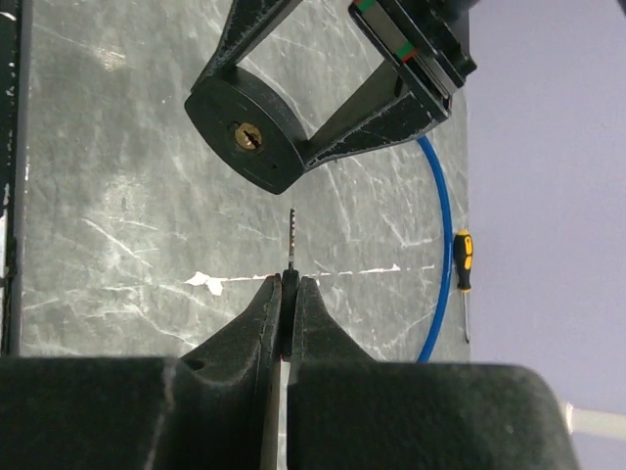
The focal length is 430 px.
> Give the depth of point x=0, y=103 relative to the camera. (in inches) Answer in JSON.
{"estimate_in": 8.4}
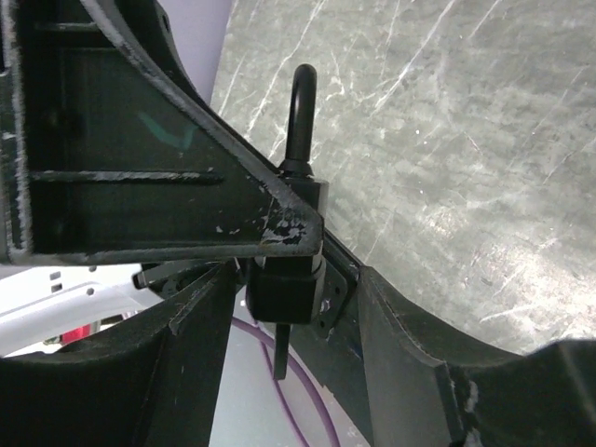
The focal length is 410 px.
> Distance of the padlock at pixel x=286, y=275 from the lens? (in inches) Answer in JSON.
{"estimate_in": 5.2}
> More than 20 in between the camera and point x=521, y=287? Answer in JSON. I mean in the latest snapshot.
{"estimate": false}
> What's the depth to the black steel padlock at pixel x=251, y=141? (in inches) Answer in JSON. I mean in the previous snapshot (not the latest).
{"estimate_in": 7.2}
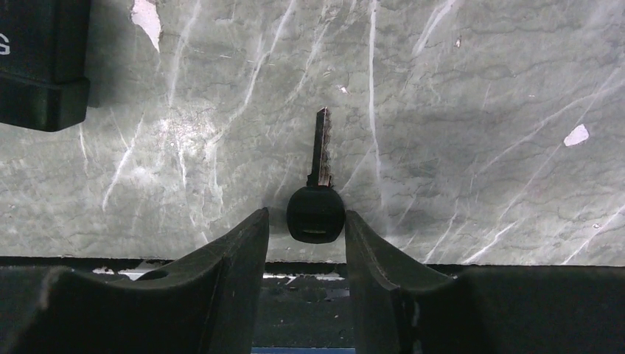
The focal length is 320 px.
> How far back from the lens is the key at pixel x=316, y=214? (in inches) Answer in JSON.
{"estimate_in": 5.8}
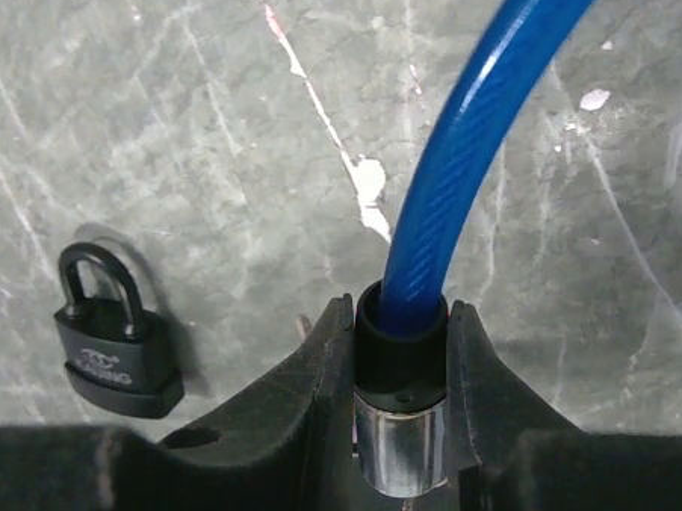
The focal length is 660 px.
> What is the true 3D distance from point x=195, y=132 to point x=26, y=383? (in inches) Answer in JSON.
{"estimate_in": 10.6}
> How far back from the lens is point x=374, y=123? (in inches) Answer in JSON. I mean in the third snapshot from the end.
{"estimate_in": 13.0}
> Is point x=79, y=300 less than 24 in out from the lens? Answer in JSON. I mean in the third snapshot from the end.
{"estimate": true}
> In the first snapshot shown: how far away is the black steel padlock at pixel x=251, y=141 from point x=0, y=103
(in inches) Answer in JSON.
{"estimate_in": 5.5}
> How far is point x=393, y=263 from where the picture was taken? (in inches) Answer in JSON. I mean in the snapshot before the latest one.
{"estimate_in": 3.3}
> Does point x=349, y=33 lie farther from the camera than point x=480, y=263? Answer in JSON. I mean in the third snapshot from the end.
{"estimate": true}
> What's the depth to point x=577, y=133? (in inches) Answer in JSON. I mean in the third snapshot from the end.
{"estimate_in": 8.4}
